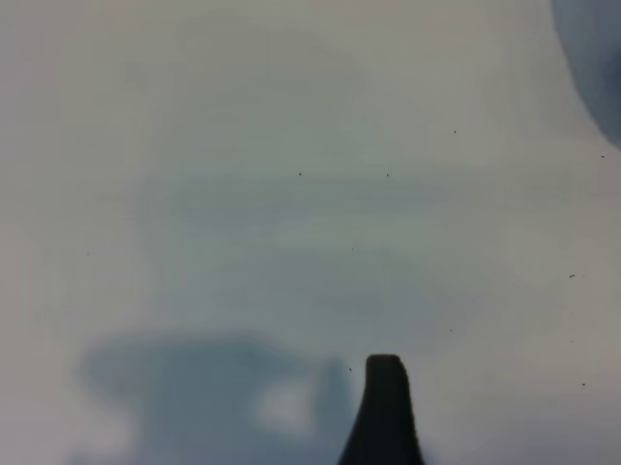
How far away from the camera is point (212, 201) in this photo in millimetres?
366

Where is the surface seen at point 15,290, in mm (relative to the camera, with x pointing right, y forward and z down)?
(-200, 335, 47)

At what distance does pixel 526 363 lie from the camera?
30.8 centimetres

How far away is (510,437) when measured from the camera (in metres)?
0.289

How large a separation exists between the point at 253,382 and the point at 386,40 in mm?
292

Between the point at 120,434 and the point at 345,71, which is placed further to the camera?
the point at 345,71

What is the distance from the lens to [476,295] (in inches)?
12.92

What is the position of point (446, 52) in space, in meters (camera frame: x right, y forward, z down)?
(0.109, 0.423, -0.141)

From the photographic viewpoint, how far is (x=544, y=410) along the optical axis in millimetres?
296

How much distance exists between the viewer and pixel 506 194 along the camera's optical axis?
0.361 m

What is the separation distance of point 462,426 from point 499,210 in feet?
0.484

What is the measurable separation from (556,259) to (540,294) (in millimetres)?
29

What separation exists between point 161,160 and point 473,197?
229 millimetres

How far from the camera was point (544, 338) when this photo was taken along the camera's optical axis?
1.029ft

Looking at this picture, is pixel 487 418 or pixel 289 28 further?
pixel 289 28

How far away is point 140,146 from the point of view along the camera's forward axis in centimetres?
36.9

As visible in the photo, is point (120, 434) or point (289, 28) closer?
point (120, 434)

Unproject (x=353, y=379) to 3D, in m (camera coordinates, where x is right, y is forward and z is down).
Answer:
(0.023, 0.308, 0.098)

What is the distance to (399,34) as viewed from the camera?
1.384ft

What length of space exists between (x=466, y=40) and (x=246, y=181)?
22.3 cm

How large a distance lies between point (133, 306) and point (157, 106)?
155mm
